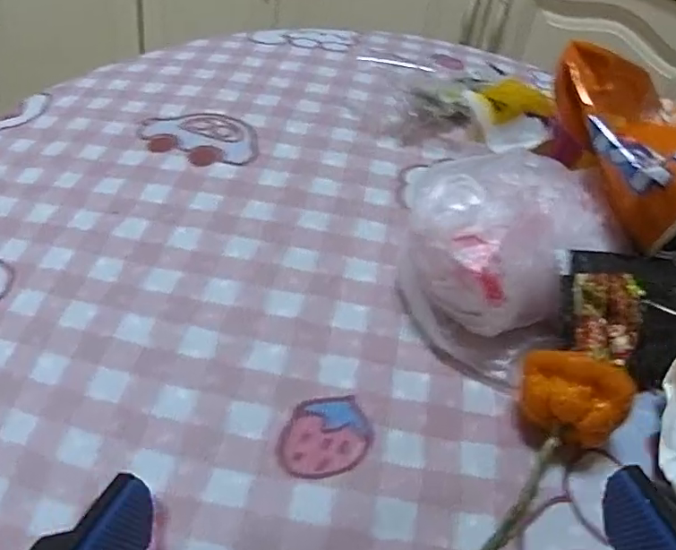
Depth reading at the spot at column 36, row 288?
18.9 cm.
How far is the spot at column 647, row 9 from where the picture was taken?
64.7 cm.
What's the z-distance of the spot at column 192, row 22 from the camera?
110.1 cm.
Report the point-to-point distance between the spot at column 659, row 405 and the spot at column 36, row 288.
24.2 cm.
